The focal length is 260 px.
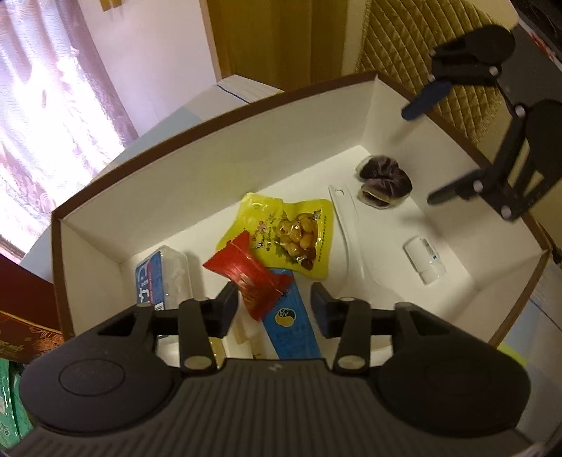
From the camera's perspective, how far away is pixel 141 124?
39.76 inches

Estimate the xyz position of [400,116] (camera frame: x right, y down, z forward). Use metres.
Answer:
(0.130, -0.110, 0.232)

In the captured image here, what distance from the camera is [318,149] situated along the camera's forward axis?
288 millimetres

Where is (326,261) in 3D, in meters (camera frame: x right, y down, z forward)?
(0.049, 0.036, 0.244)

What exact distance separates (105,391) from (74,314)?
0.453ft

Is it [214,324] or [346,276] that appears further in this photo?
[346,276]

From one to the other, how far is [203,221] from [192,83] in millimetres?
400

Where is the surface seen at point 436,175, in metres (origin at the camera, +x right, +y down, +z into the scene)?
(0.164, -0.049, 0.227)

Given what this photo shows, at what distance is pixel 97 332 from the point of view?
0.212ft

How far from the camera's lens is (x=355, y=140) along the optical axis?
309 mm

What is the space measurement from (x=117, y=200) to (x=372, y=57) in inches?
28.19

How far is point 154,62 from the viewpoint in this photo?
21.57 inches

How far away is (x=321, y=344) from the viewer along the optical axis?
0.682 ft

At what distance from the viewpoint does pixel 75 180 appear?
101.9 centimetres

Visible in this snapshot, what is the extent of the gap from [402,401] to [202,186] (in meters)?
0.231

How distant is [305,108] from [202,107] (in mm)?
233

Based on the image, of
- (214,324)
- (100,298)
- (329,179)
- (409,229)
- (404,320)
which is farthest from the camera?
(329,179)

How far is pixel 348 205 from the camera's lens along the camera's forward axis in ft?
0.868

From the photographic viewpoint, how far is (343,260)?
24.7cm

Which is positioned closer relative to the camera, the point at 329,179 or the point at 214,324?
the point at 214,324

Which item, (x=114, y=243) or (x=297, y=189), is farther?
(x=297, y=189)

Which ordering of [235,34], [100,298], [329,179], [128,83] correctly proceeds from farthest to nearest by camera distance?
[128,83], [235,34], [329,179], [100,298]

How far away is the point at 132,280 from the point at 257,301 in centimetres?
14.4
